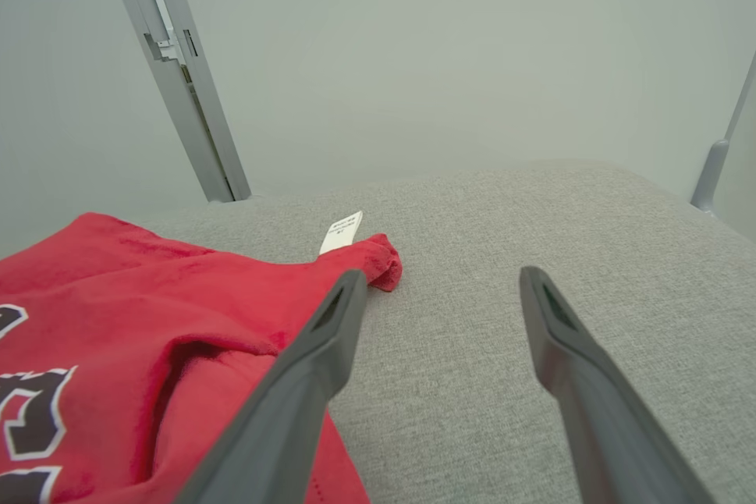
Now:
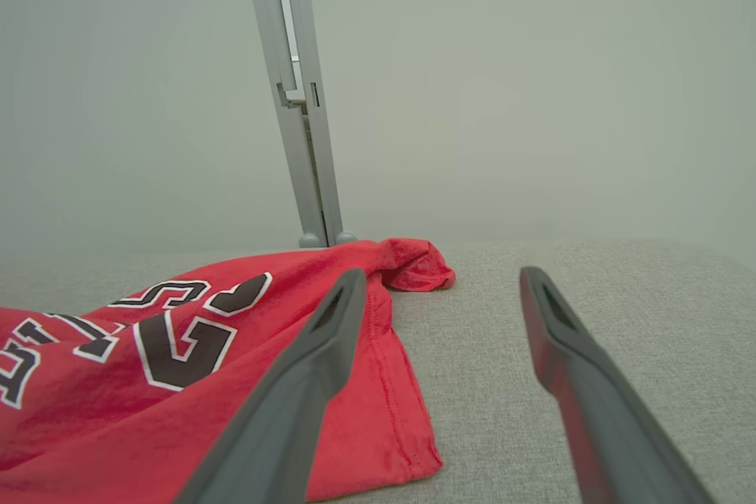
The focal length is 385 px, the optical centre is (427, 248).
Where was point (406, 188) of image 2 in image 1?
[312, 140]
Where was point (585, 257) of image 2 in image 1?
[481, 178]
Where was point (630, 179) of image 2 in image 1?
[537, 109]
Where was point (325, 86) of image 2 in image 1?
[201, 33]
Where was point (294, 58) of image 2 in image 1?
[160, 5]
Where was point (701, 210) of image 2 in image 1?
[607, 134]
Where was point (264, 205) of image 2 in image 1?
[157, 176]
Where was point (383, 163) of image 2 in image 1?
[282, 115]
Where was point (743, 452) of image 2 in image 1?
[613, 327]
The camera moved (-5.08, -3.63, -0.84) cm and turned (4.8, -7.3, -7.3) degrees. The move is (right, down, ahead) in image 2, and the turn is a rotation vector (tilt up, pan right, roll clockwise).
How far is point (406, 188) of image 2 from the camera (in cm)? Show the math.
In image 1: (312, 140)
Lens distortion: small
Corrected for the turn = (312, 140) rotated by (-4.8, 7.3, 7.3) degrees = (377, 166)
Disparity in x = 377 - 406 = -29 px
Pixels from centre = 377 - 427 = -50 px
Depth = (focal length · move right - pixels from centre · move ahead) / disparity = (385 · (-5.08) - (-50) · (-0.84)) / (-29) = (-1955.8 - 42) / (-29) = -1997.8 / (-29) = 68.9 cm
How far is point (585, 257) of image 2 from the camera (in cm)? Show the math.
In image 1: (481, 178)
Lens distortion: small
Corrected for the turn = (481, 178) rotated by (-4.8, 7.3, 7.3) degrees = (538, 220)
Disparity in x = 538 - 585 = -47 px
Pixels from centre = 538 - 427 = 111 px
Depth = (focal length · move right - pixels from centre · move ahead) / disparity = (385 · (-5.08) - 111 · (-0.84)) / (-47) = (-1955.8 - (-93.24)) / (-47) = -1862.56 / (-47) = 39.6 cm
